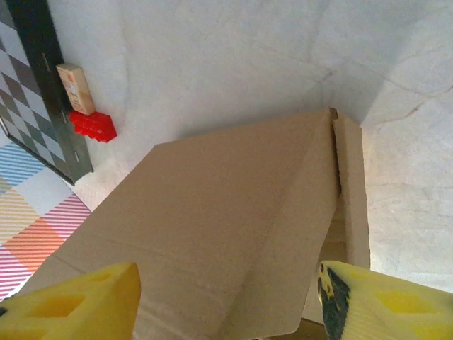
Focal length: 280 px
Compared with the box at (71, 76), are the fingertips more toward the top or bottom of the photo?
bottom
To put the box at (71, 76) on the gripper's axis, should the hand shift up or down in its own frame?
up
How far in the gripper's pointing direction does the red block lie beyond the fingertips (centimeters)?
27.4 cm
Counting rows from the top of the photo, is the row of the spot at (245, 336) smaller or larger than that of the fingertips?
larger
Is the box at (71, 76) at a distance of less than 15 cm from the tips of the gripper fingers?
no
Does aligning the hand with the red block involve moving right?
no
